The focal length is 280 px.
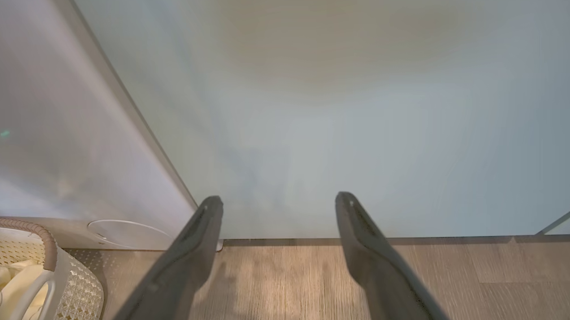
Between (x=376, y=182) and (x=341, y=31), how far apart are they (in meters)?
0.148

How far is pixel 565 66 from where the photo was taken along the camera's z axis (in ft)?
0.493

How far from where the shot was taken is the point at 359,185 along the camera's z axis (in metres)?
0.248

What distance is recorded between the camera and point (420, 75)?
155 mm

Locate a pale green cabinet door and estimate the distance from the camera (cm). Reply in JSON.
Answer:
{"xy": [370, 105], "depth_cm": 17.3}

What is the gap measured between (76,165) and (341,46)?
0.732ft

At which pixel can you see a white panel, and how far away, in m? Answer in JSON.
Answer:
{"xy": [4, 105], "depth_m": 0.167}

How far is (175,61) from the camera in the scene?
145 millimetres

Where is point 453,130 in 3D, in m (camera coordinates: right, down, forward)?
(0.115, -0.020, 0.191)

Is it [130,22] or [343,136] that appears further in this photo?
[343,136]

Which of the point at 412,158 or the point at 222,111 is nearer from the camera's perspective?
the point at 222,111

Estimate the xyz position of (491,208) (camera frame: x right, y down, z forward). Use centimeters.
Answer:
(21.7, 5.1, 29.0)

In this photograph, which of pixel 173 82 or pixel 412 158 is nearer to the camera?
pixel 173 82

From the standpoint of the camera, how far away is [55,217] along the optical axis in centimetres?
30.6

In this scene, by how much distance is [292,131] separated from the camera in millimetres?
190

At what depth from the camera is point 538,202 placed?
0.282 meters

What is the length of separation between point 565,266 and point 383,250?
533mm

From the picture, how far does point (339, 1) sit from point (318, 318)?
385 mm

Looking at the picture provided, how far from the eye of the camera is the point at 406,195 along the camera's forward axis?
265 mm
